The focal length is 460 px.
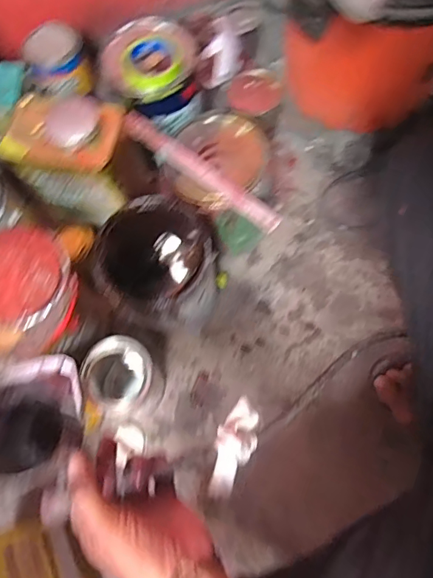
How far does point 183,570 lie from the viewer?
355 mm

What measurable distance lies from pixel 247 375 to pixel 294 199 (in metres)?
0.342

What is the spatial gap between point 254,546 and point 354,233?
0.556 meters

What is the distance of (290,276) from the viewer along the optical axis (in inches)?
33.08

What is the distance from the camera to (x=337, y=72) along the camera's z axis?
28.05 inches

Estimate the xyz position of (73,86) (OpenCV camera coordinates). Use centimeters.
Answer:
(-27.4, -38.9, 89.3)

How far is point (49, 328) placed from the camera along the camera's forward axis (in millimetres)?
619

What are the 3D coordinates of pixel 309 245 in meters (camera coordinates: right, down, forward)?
(0.172, -0.081, 0.863)

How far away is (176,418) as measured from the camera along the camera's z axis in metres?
0.779

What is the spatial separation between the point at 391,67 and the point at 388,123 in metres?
0.143

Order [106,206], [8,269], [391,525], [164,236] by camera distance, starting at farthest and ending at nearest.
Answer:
1. [164,236]
2. [106,206]
3. [8,269]
4. [391,525]

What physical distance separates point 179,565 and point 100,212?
538 mm

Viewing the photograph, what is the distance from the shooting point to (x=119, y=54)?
74.6cm

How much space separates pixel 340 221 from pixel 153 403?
0.474 metres

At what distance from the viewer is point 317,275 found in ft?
2.804

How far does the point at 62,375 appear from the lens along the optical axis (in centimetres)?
64.6

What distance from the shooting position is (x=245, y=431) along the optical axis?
1.615ft

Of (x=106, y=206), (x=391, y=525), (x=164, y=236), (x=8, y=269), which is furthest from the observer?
(x=164, y=236)

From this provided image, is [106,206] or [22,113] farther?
[106,206]

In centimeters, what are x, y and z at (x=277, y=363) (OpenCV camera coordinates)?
(10.4, 12.7, 79.1)

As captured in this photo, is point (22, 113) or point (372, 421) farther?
point (372, 421)

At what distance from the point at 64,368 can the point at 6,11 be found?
0.666 metres

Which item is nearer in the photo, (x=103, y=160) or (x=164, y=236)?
(x=103, y=160)
